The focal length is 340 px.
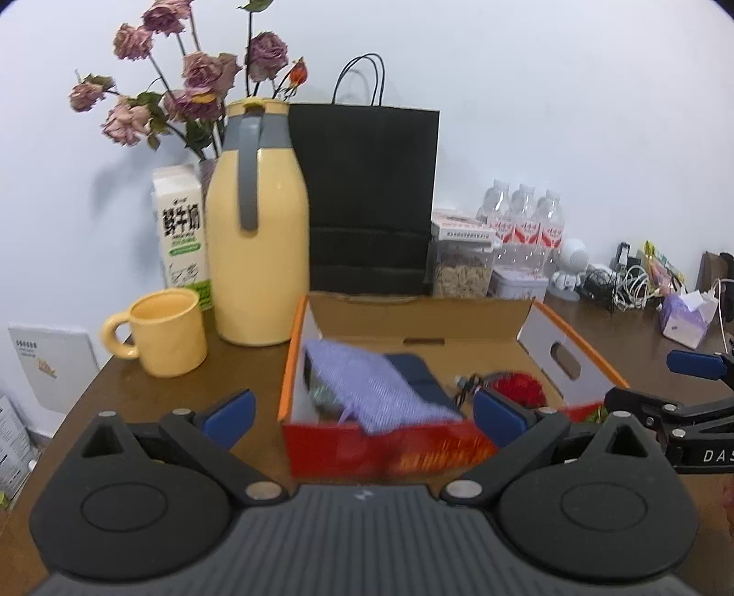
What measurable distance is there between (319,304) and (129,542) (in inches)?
15.50

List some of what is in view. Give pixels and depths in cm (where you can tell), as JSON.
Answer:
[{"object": "seed jar", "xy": [461, 270], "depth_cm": 55.1}, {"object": "purple woven cloth", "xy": [371, 385], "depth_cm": 26.3}, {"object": "milk carton", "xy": [181, 234], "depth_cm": 44.7}, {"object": "black paper bag", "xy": [367, 197], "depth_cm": 51.2}, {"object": "yellow mug", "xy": [163, 332], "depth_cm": 33.2}, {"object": "tissue pack", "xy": [686, 316]}]

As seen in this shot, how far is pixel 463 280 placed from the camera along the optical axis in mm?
558

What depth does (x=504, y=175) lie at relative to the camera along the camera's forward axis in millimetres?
614

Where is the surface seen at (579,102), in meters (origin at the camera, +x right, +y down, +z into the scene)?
(0.469, -0.447, 0.541)

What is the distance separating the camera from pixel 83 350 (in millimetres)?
686

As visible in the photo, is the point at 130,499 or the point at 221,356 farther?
the point at 221,356

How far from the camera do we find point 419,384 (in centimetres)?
33.3

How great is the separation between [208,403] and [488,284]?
46.7 centimetres

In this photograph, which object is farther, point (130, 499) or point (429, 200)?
point (429, 200)

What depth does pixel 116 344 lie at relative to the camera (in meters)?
0.35

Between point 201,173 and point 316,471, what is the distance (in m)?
0.45

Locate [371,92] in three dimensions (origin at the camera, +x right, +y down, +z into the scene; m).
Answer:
(0.013, -0.387, 0.534)

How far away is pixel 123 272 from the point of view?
0.62 meters

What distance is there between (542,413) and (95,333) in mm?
949

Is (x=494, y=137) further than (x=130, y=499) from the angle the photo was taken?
Yes

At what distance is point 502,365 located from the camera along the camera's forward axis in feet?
1.39

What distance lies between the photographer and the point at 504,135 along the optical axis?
57.8 centimetres
